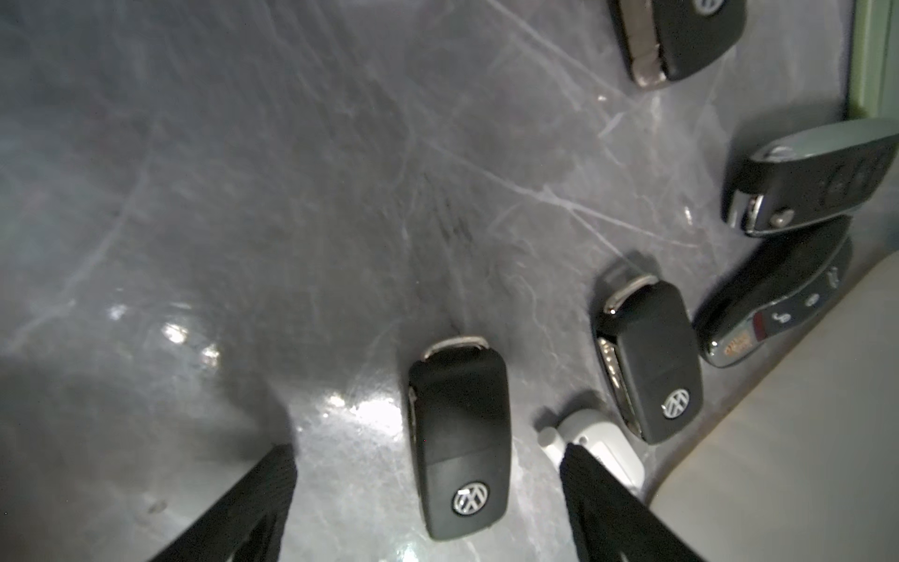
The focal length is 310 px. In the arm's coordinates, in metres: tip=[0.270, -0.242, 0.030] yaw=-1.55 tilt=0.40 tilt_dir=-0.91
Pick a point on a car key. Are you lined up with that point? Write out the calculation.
Car key: pixel (456, 428)
Spot straight below the gripper: (431, 452)
Gap right in the image ≈ 0.008 m
Gap up in the image ≈ 0.006 m
Image right, in the arm's axes = (cos(yaw), sin(yaw)) = (cos(-1.55), sin(-1.55)) = (0.021, -1.000)
Image up, in the arm's axes = (-sin(yaw), cos(yaw)) = (1.000, 0.021)
Move = gap right × image right + gap up × image up = 0.008 × (0.021, -1.000) + 0.006 × (1.000, 0.021) = (0.006, -0.008) m
Goal = tip + move = (0.270, -0.242) + (0.006, -0.008) = (0.276, -0.250) m
Length of the move = √(0.006² + (-0.008)²) = 0.010 m
Lined up (within 0.02 m)? 0.010 < 0.02, so yes
